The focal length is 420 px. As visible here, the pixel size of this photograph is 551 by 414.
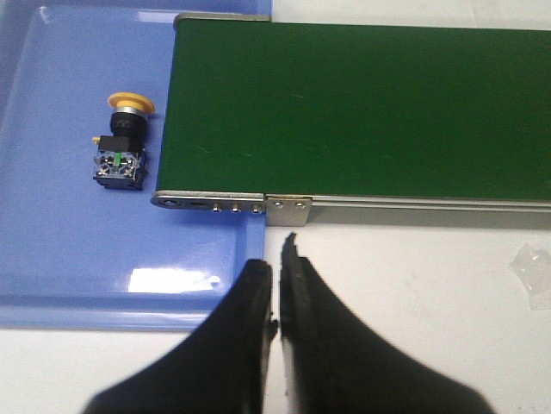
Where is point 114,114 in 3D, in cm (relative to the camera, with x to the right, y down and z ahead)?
(-13.7, -6.2, 35.9)

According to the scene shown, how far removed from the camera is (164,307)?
32.0 centimetres

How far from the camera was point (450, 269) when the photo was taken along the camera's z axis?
13.79 inches

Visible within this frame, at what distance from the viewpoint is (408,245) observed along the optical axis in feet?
1.170

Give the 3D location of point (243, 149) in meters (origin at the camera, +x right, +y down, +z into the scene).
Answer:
(-0.024, -0.028, 0.309)

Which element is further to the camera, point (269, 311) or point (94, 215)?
point (94, 215)

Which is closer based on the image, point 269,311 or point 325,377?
point 325,377

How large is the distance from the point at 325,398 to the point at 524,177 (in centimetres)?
30.0

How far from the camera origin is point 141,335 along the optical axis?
0.324 metres

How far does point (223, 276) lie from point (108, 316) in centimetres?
8.9

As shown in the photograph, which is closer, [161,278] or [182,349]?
[182,349]

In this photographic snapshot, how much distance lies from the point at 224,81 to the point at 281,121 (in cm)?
5.7

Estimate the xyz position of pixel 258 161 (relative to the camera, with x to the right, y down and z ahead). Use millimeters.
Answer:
(-13, -19, 306)

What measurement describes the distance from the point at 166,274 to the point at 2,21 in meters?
0.284

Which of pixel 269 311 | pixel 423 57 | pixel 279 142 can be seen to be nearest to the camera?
pixel 269 311

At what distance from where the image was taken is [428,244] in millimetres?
357

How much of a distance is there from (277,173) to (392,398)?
0.248m

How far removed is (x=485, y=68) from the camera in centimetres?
33.6

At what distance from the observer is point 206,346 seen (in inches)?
2.90

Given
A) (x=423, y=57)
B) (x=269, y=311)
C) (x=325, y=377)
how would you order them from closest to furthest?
(x=325, y=377)
(x=269, y=311)
(x=423, y=57)

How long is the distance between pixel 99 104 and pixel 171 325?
21.7 centimetres

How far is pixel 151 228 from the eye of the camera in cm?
35.4

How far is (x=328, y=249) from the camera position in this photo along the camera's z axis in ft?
1.160
